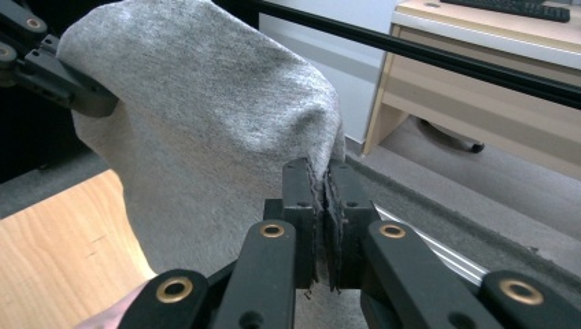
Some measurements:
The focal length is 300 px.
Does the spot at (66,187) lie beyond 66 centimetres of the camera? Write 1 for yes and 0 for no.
1

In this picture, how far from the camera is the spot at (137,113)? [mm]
Around 148 millimetres.

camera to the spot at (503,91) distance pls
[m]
I'd say 1.053 metres.

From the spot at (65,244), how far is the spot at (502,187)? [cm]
Around 168.6 centimetres, point to point.

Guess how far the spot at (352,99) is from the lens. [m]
About 1.457 metres from the camera.

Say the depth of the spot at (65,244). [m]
0.455 metres or so.

